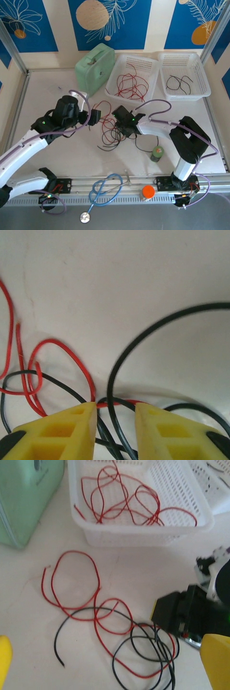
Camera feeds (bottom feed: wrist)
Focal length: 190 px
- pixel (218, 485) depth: 16.5 inches
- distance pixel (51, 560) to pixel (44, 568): 0.9 inches
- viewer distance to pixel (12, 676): 10.5 inches
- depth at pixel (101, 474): 19.8 inches
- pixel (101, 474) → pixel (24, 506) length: 11.0 inches
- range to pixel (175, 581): 16.0 inches
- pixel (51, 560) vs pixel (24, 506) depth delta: 2.5 inches
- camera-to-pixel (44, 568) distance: 14.0 inches
